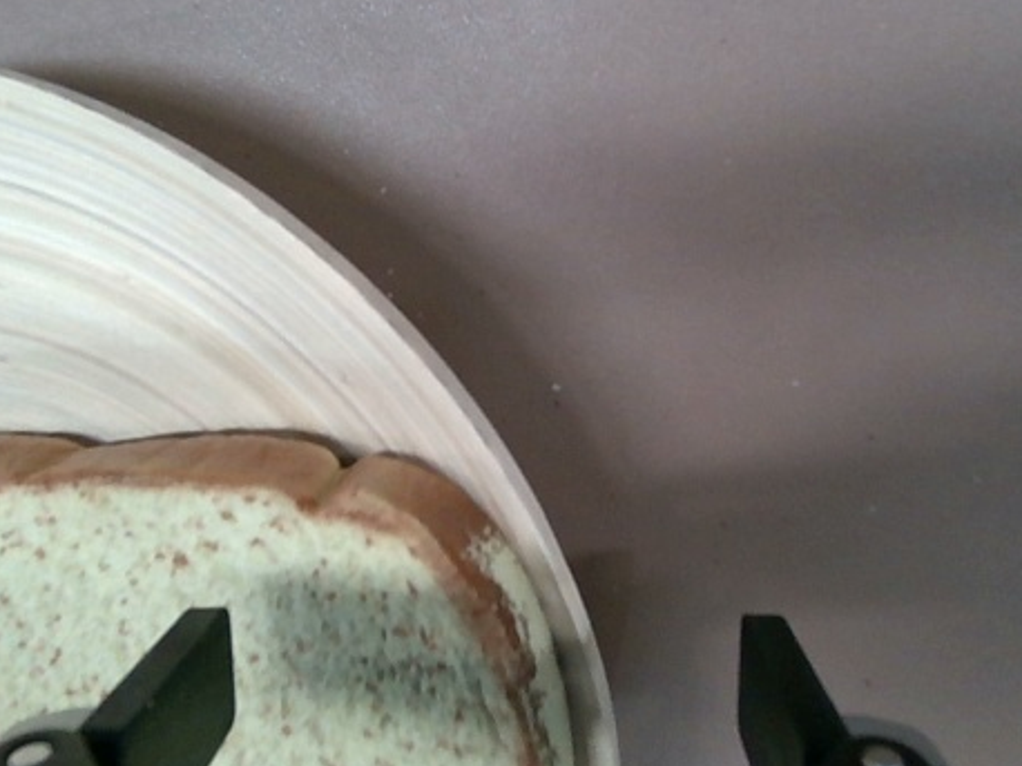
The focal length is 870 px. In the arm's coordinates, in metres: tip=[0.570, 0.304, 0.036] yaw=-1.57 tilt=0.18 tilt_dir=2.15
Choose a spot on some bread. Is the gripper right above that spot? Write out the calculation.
Bread: pixel (402, 722)
Where the gripper would land: (493, 633)
Error right in the image ≈ -0.018 m
Error up in the image ≈ -0.018 m
Image right, in the arm's axes = (cos(yaw), sin(yaw)) = (cos(-1.57), sin(-1.57)) = (0.001, -1.000)
Image up, in the arm's axes = (-sin(yaw), cos(yaw)) = (1.000, 0.001)
Move = error right * image right + error up * image up = -0.018 * (0.001, -1.000) + (-0.018) * (1.000, 0.001) = (-0.018, 0.018) m
Goal = tip + move = (0.570, 0.304) + (-0.018, 0.018) = (0.552, 0.322) m
Distance to move = sqrt((-0.018)^2 + 0.018^2) = 0.025 m
Lined up (within 0.02 m)? 0.025 >= 0.02, so no
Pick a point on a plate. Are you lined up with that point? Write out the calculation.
Plate: pixel (50, 269)
Where the gripper would land: (493, 633)
Error right in the image ≈ -0.090 m
Error up in the image ≈ 0.068 m
Image right, in the arm's axes = (cos(yaw), sin(yaw)) = (cos(-1.57), sin(-1.57)) = (0.001, -1.000)
Image up, in the arm's axes = (-sin(yaw), cos(yaw)) = (1.000, 0.001)
Move = error right * image right + error up * image up = -0.090 * (0.001, -1.000) + 0.068 * (1.000, 0.001) = (0.068, 0.090) m
Goal = tip + move = (0.570, 0.304) + (0.068, 0.090) = (0.638, 0.394) m
Distance to move = sqrt(0.068^2 + 0.090^2) = 0.113 m
Lined up (within 0.02 m)? 0.113 >= 0.02, so no
